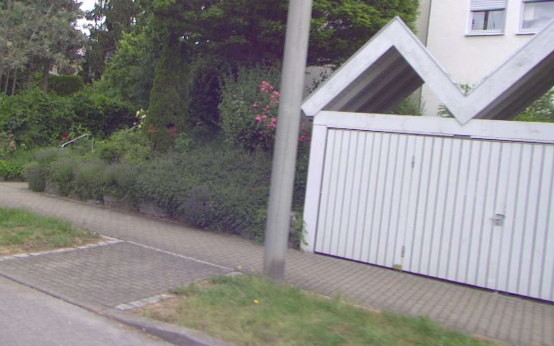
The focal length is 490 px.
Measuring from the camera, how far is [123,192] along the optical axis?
10.3 m

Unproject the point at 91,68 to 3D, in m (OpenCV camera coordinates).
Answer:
(-12.07, -6.49, 30.98)

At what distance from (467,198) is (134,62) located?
41.9ft

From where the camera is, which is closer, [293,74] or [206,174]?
[293,74]

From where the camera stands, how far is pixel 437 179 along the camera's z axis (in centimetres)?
758

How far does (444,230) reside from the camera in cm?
748

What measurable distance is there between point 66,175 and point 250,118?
4.53 metres

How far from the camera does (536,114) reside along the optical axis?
9.84 m

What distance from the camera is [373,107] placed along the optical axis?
10.1 metres

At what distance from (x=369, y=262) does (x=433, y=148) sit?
198cm

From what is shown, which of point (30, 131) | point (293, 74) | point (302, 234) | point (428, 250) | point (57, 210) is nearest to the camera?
point (293, 74)

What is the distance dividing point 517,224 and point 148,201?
678 cm

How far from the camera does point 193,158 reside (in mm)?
10399

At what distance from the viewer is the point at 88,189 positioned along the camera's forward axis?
1079cm

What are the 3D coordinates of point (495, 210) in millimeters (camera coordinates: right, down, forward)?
(3078, 502, 7201)

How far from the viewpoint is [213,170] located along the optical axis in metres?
10.1

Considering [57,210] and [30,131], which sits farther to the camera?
[30,131]

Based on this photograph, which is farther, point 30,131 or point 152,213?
point 30,131

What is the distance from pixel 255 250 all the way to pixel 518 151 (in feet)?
13.5

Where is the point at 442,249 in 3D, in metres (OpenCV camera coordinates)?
(2.43, 1.09, 7.46)

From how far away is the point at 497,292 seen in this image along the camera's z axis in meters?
7.23

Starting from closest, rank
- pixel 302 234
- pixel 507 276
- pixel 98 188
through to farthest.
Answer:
1. pixel 507 276
2. pixel 302 234
3. pixel 98 188

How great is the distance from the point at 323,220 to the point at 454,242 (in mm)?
2060
